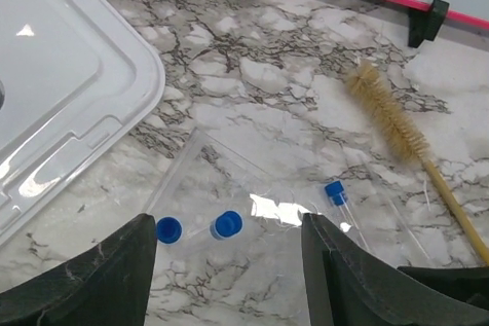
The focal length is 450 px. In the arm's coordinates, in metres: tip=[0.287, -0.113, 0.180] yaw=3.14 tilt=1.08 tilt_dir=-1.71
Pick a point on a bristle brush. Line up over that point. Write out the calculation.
Bristle brush: at (404, 137)
Spot straight below the gripper: (181, 240)
Gap right in the image ≈ 0.168 m
Gap up in the image ≈ 0.079 m
Image right, in the arm's axes = (cos(yaw), sin(yaw)) = (cos(3.14), sin(3.14)) = (-1.000, 0.002)
Image up, in the arm's axes = (-sin(yaw), cos(yaw)) = (-0.002, -1.000)
Move = gap right × image right + gap up × image up = 0.168 × (-1.000, 0.002) + 0.079 × (-0.002, -1.000) = (-0.168, -0.079) m
Target = tip + move = (0.287, -0.113) + (-0.168, -0.079) = (0.119, -0.192) m
Length of the move = √((-0.168)² + (-0.079)²) = 0.186 m
Lined up before the move (within 0.02 m)? 0.186 ≥ 0.02, so no
